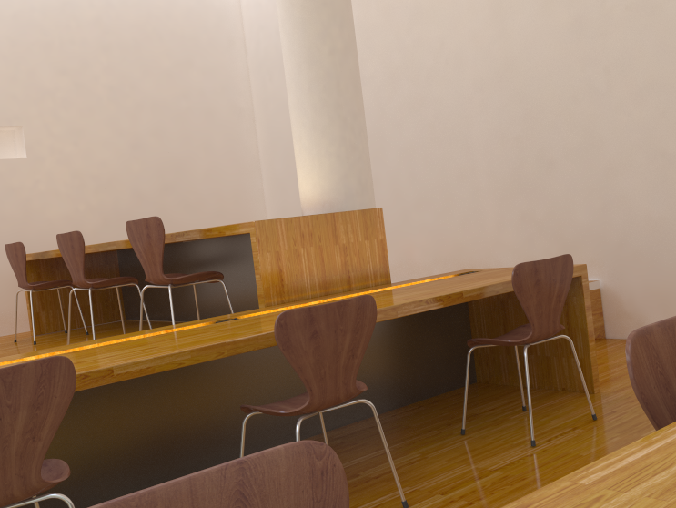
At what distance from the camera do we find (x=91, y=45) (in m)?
6.93

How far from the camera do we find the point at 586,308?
3722 mm

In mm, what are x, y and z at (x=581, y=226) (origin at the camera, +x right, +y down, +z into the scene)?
(1576, -179, 5181)

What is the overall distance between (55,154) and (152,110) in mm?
988

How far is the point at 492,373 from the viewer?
4205mm

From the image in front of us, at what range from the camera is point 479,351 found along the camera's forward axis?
426cm

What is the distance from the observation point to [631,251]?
16.2 ft

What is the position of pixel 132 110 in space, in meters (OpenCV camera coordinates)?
(-1.81, -1.26, 7.13)

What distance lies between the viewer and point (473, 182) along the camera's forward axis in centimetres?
585

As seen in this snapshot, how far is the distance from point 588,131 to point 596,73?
14.2 inches

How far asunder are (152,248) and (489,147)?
278 cm

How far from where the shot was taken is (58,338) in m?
5.66

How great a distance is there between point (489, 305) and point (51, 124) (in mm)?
4236

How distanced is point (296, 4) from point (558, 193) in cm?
213

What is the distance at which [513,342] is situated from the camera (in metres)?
3.12

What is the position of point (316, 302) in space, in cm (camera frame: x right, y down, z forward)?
(-9, 21, 351)

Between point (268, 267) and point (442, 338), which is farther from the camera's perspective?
point (442, 338)

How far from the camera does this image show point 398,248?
6.54m

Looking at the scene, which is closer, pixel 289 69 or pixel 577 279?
pixel 577 279

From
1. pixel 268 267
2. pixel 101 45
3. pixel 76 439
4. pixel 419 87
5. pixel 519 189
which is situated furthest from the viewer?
pixel 101 45

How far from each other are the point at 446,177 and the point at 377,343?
2.48 meters

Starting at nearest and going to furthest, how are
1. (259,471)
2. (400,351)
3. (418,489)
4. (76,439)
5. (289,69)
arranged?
(259,471) < (418,489) < (76,439) < (400,351) < (289,69)

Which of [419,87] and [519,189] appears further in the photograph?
[419,87]
